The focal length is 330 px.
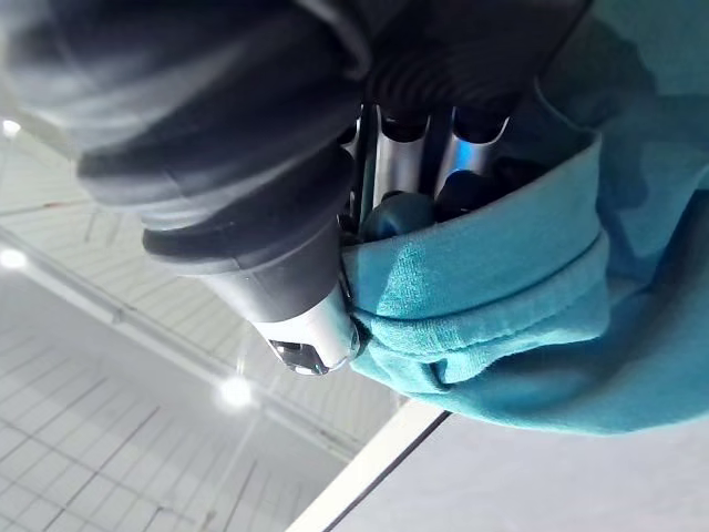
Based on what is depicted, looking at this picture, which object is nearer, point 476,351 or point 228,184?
point 228,184

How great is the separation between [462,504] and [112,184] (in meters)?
0.54

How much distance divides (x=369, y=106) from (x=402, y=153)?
0.56 inches

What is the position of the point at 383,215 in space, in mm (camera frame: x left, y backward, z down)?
(-8, -75, -14)

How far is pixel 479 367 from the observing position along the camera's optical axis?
79 millimetres

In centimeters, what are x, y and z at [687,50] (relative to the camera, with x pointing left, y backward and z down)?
(-6.9, -6.5, -4.6)

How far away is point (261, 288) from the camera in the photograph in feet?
0.20

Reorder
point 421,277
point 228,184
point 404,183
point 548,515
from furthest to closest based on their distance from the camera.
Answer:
point 548,515
point 404,183
point 421,277
point 228,184

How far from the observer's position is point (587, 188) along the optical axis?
67 millimetres

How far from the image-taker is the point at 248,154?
0.04 meters

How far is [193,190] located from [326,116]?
2.1 cm

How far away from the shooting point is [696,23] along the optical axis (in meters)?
0.06

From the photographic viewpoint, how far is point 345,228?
9.4 cm

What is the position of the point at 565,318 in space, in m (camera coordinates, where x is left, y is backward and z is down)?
(-0.048, -0.073, 0.009)

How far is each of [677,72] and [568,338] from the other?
0.06 meters

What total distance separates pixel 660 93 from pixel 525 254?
0.05 m

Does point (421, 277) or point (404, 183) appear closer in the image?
point (421, 277)

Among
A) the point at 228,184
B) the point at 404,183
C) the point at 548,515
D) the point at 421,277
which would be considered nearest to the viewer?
the point at 228,184

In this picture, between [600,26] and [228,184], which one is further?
[600,26]

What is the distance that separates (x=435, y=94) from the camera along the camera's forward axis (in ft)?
0.23

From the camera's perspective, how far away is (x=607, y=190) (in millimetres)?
86

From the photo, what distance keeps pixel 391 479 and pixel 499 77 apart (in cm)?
54.2

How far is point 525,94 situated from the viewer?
0.238 ft
